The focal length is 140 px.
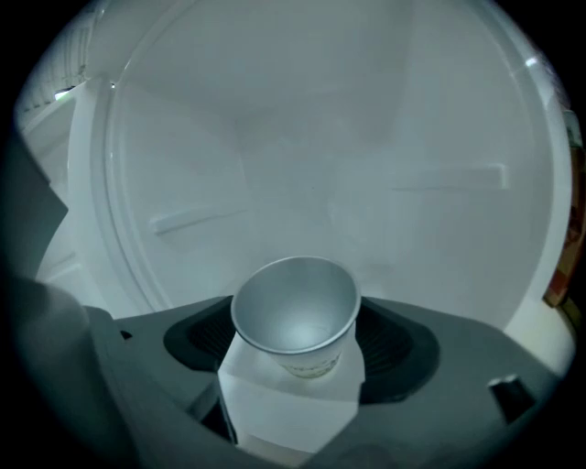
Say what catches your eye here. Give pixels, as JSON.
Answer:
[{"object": "white paper cup", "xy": [296, 315]}]

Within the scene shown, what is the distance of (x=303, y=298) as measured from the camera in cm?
9.8

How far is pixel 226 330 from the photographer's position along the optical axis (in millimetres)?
62

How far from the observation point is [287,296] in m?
0.098

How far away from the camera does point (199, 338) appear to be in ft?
0.140

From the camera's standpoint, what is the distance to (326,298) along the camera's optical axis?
0.307 feet

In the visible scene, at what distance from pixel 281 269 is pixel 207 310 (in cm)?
5.5

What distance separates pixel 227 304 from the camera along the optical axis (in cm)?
6.8

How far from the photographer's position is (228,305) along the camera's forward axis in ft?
0.223

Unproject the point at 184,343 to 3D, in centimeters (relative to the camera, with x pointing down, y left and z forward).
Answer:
(4.1, 4.1, 3.5)

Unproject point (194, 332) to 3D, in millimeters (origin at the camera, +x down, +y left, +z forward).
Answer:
(41, 41, 42)

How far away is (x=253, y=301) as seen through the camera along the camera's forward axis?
85 millimetres
